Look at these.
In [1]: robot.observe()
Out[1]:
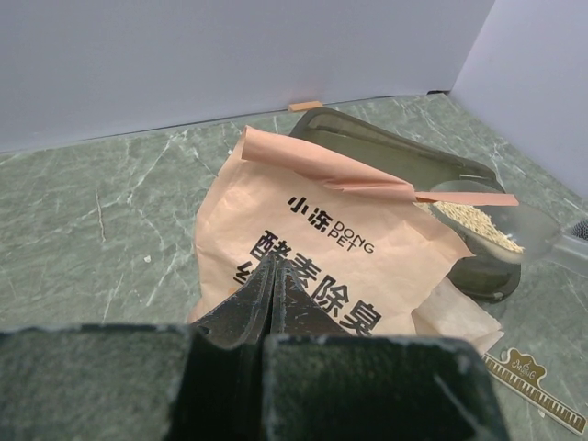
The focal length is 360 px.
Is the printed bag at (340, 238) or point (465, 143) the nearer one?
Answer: The printed bag at (340, 238), by the look of it.
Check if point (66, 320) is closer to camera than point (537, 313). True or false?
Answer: True.
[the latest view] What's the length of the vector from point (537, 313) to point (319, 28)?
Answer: About 23.6 inches, straight-line.
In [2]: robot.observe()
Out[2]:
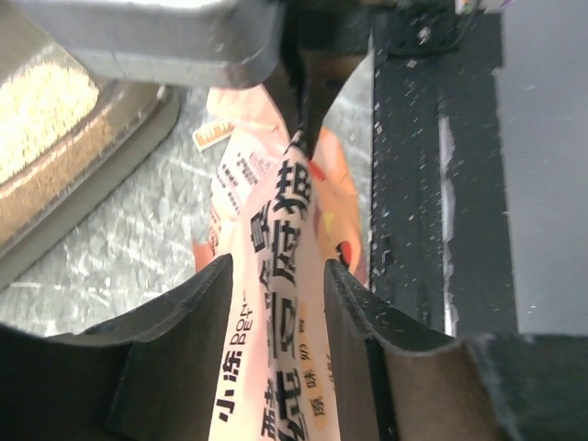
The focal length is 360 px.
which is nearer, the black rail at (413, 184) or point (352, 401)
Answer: Pretty sure it's point (352, 401).
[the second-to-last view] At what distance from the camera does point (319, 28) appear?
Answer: The depth is 26.6 inches.
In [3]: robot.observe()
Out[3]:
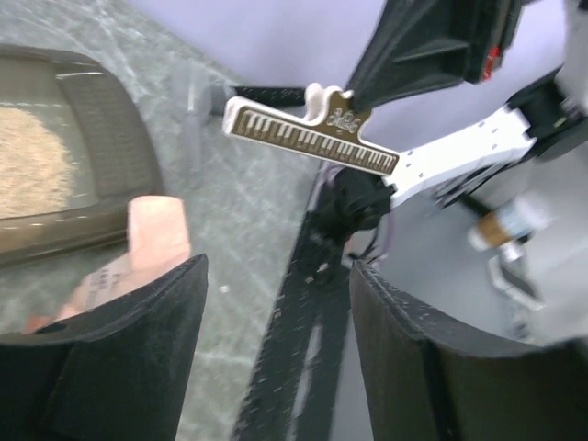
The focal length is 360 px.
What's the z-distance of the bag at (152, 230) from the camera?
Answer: The camera is 11.7 inches from the bag at (152, 230).
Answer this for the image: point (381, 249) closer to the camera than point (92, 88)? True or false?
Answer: False.
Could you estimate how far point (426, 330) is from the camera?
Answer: Estimated at 3.0 inches.
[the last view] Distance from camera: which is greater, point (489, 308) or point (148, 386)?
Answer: Point (489, 308) sits farther back.
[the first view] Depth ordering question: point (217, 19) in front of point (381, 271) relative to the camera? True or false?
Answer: False.
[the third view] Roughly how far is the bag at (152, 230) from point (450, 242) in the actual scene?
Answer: approx 25.9 inches
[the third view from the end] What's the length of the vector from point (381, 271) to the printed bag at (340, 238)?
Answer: 1.4 inches or so.
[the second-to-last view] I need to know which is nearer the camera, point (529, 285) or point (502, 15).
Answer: It's point (529, 285).
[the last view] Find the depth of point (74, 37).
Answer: 22.1 inches from the camera.
